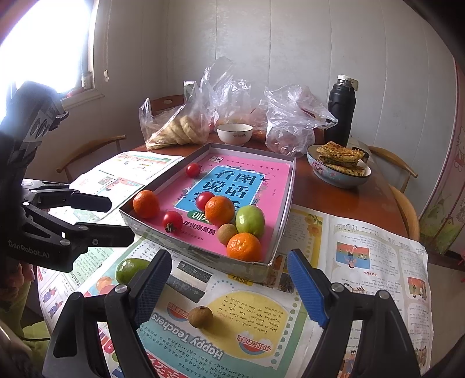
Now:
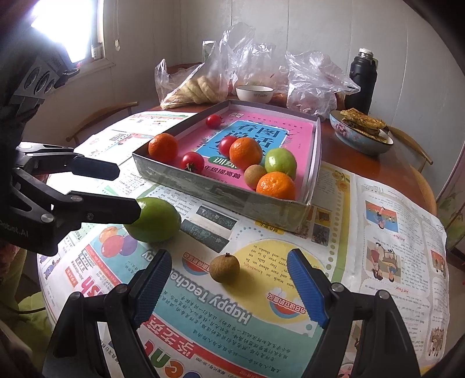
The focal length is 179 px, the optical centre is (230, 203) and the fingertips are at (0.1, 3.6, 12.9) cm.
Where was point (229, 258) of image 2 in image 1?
[203, 310]
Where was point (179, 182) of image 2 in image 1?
[161, 240]
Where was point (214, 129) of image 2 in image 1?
[194, 179]
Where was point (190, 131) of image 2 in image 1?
[171, 181]
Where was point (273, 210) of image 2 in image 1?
[240, 268]
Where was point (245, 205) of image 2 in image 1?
[217, 263]
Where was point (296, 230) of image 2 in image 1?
[263, 281]
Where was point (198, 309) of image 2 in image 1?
[181, 348]
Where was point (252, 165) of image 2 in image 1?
[224, 224]
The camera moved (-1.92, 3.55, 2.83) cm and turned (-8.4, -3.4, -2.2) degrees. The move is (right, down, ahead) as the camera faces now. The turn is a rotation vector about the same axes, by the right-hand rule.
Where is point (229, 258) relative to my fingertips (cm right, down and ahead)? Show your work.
Same point in image 1: (203, 310)
Lens distortion: too large to triangulate
Depth by eye ≈ 13.0 cm
Right of the camera ≈ -0.1 cm
Down from the camera ≈ 4.2 cm
Offset = (right, down, depth) − fingertips = (-0.1, 4.2, 13.0) − (0.1, 3.6, 12.9) = (-0.2, 0.6, 0.1) cm
Between the fingers? yes
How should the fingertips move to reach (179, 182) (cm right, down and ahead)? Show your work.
Same point in image 1: (161, 240)
Lens distortion: too large to triangulate
Depth by eye ≈ 19.5 cm
Right of the camera ≈ -5.7 cm
Down from the camera ≈ -2.4 cm
Offset = (right, down, depth) − fingertips = (-5.7, -2.4, 19.5) − (0.1, 3.6, 12.9) = (-5.8, -6.0, 6.6) cm
Between the fingers? no
